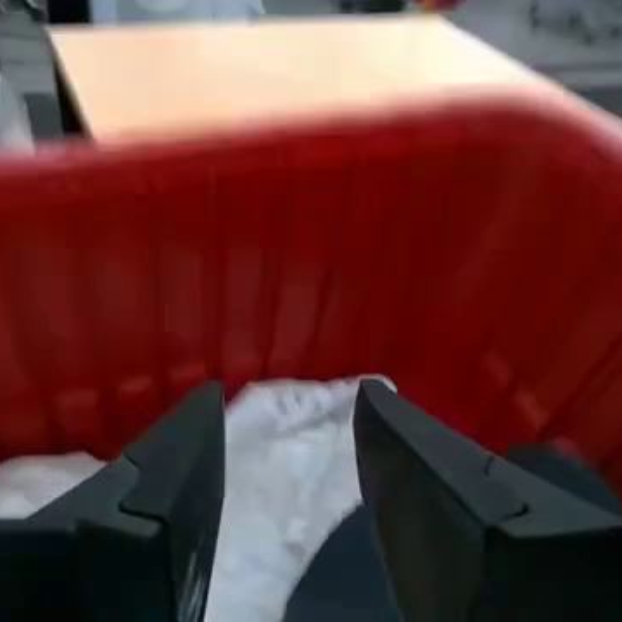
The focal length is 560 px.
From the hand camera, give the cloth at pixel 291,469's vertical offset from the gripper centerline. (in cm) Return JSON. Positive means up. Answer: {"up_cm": -13.8}
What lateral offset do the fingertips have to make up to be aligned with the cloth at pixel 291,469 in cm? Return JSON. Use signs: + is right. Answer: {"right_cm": 2.2}
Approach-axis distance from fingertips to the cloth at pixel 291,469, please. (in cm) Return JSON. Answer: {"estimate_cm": 16.9}
